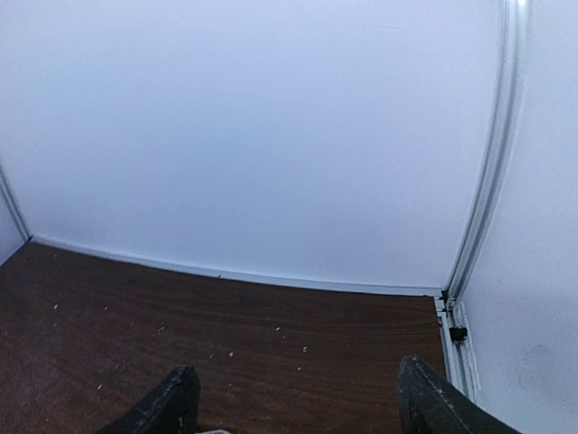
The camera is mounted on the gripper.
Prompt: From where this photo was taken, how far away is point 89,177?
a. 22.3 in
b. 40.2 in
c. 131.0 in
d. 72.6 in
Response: a. 22.3 in

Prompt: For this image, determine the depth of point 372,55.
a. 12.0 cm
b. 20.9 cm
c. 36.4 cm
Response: c. 36.4 cm

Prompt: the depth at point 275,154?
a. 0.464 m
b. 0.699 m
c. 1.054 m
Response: a. 0.464 m

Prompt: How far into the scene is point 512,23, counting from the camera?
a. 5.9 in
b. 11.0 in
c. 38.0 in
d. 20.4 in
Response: b. 11.0 in

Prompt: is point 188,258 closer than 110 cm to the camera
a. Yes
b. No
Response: a. Yes

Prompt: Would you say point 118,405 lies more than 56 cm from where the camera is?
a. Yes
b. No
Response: b. No

